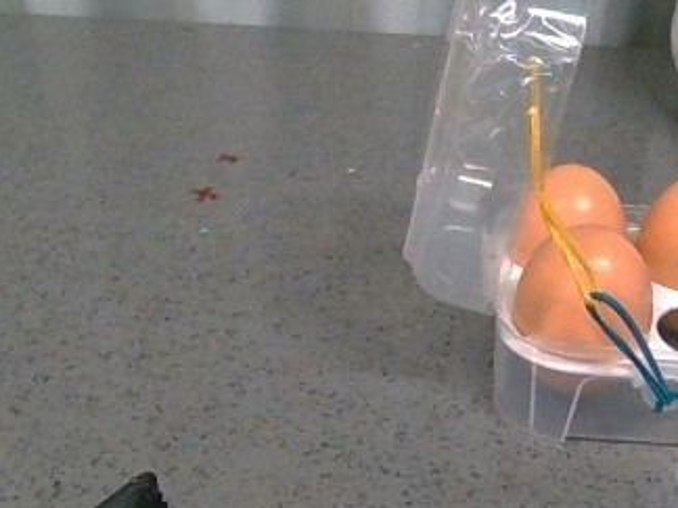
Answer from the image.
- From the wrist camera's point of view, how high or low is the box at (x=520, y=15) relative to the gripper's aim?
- Up 35 mm.
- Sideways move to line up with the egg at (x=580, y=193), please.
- Right 41 mm.
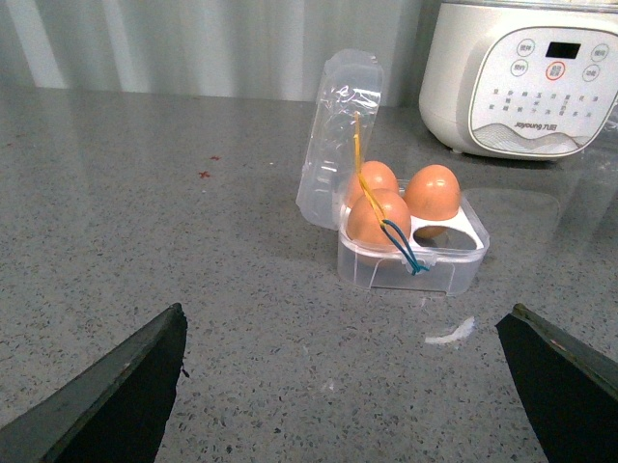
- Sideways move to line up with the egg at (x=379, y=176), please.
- Right 43 mm.
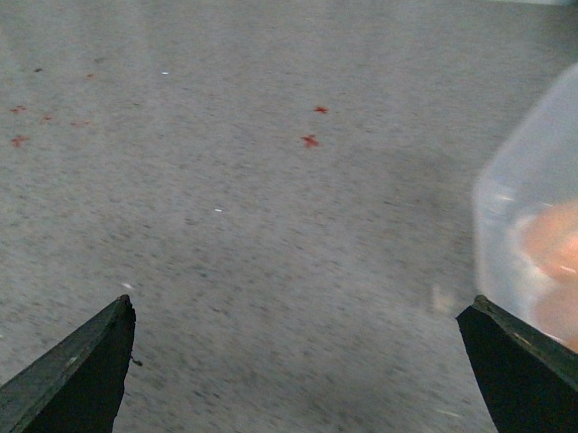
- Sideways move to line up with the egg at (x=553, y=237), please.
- Right 139 mm.
